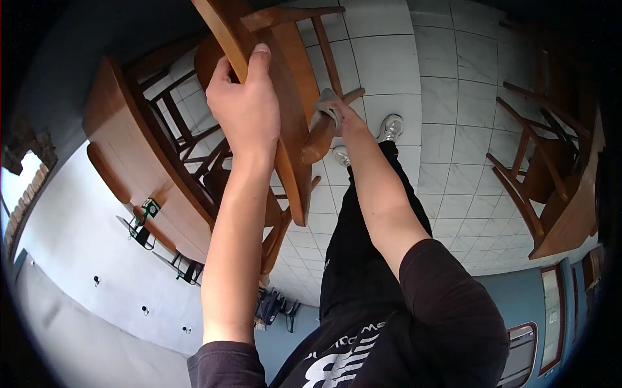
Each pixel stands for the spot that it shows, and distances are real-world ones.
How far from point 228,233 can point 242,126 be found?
11.3 centimetres

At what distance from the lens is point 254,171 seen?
7.64 inches

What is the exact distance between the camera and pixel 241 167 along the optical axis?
19.5 centimetres

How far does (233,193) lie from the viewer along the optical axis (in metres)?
0.198

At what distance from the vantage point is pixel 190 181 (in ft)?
1.862

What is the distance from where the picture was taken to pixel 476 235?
4.570ft

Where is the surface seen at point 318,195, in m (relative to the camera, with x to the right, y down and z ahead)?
(0.090, -0.010, 1.423)

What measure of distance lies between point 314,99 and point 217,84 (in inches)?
14.82

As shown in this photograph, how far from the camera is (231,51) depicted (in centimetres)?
14.9

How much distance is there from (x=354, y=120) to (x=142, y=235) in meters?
2.492

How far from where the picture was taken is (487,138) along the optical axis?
0.854m

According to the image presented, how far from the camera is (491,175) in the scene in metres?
0.962

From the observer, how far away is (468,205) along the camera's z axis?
1230mm

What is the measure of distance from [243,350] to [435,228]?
183.4cm

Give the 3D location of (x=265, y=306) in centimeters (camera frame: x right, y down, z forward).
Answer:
(-78.6, 211.7, 338.7)

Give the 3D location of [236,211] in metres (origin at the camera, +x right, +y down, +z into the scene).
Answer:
(-0.072, 0.015, 0.200)

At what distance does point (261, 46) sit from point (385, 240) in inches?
12.52
